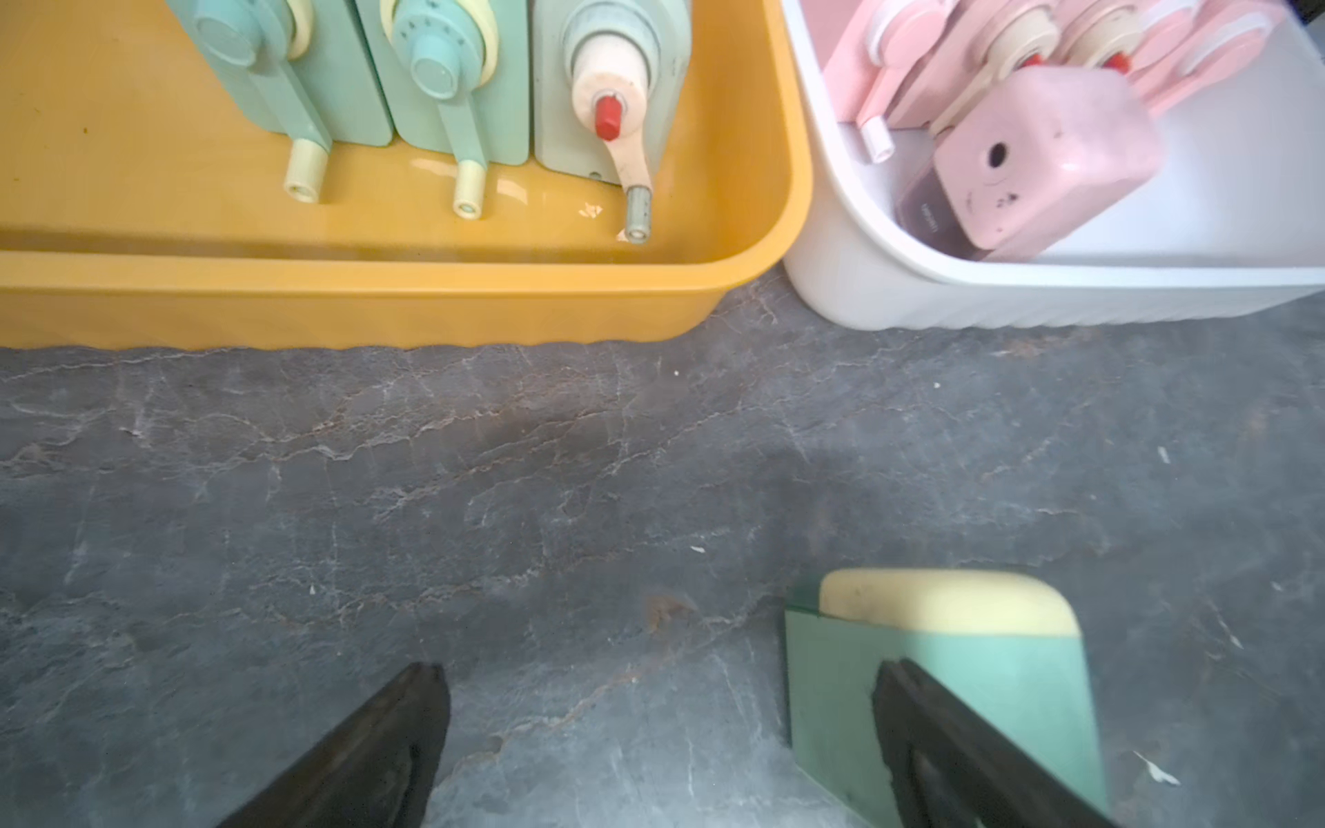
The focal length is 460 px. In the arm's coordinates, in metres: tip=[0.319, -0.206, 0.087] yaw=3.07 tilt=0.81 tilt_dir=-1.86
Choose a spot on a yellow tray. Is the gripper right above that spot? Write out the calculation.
Yellow tray: pixel (168, 170)
Where the gripper would land: (607, 635)
Error right in the picture ≈ -0.179 m
Error up in the picture ≈ 0.162 m
Picture right, in the arm's axes = (cos(yaw), sin(yaw)) = (cos(3.07), sin(3.07)) = (-0.997, 0.072)
Picture up, in the arm's axes = (-sin(yaw), cos(yaw)) = (-0.072, -0.997)
Move = error right · picture right + error up · picture up = -0.179 · (-0.997, 0.072) + 0.162 · (-0.072, -0.997) = (0.167, -0.174) m
Goal = tip + move = (0.319, -0.206) + (0.167, -0.174) = (0.486, -0.380) m
Length of the move = √(0.167² + (-0.174)²) = 0.241 m
Lined up (within 0.02 m)? 0.241 ≥ 0.02, so no
